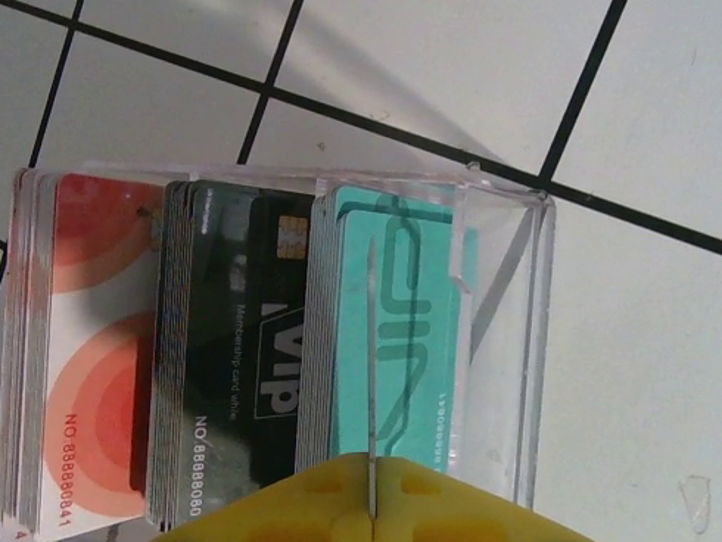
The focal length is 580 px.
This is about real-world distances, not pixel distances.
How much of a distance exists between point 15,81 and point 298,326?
0.191m

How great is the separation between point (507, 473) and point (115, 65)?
0.208 meters

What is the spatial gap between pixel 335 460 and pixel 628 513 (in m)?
0.114

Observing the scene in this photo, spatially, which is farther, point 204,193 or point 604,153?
point 604,153

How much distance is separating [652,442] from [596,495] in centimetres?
2.2

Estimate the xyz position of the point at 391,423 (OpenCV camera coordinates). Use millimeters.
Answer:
(8, 38, 146)

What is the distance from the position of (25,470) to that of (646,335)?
0.530 feet

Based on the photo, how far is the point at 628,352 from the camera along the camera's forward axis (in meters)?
0.162

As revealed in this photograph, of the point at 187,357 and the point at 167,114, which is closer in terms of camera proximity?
the point at 187,357

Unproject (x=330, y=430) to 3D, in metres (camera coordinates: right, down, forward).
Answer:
(-0.007, 0.037, 0.135)

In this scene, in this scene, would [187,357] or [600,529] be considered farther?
[600,529]

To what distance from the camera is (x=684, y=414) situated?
0.156 meters

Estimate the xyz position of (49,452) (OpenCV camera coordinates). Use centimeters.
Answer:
(-7.2, 4.2, 13.3)

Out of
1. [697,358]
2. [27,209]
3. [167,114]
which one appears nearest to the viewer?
[27,209]

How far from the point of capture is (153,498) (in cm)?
14.1

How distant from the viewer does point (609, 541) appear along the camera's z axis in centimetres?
16.3

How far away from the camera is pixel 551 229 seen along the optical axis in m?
0.169

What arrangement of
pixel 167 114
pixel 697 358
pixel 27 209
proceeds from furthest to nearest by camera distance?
pixel 167 114
pixel 697 358
pixel 27 209

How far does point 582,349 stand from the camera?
16.6 cm

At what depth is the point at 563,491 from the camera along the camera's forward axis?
167 millimetres

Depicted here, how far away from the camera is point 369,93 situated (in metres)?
0.191

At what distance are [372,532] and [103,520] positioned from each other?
10.4 cm

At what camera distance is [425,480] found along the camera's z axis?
0.082 m
